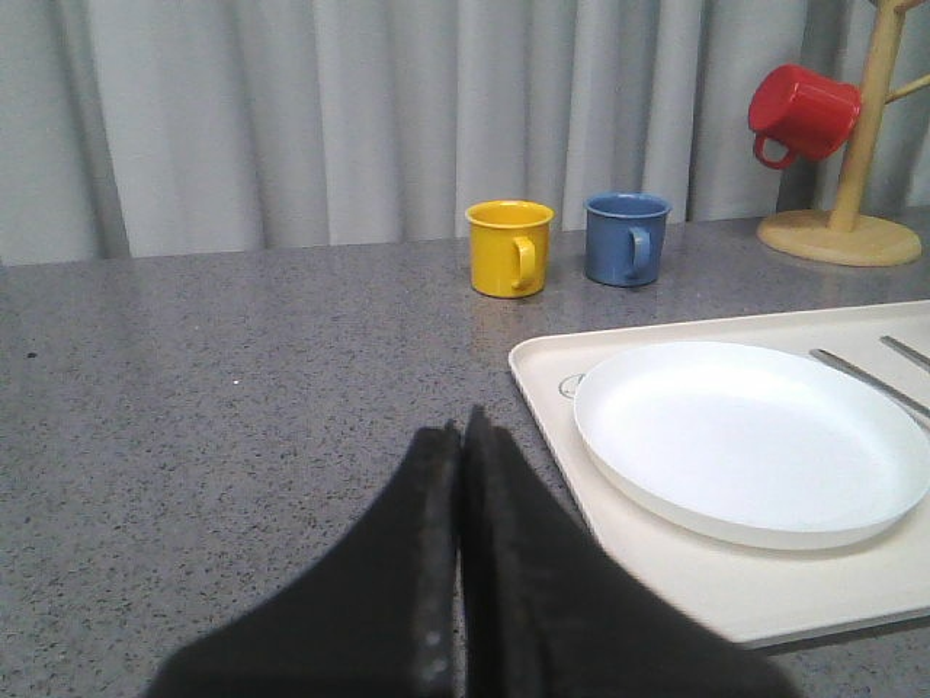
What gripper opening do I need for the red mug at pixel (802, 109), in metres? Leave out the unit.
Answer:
0.097
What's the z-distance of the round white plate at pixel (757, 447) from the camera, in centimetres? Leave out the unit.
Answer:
41.4
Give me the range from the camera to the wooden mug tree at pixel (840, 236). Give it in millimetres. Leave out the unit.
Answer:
734
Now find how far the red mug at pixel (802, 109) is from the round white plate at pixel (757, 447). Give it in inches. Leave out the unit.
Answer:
15.1
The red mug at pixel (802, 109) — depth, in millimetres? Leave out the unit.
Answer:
656
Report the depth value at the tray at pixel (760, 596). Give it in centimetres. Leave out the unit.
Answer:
31.4
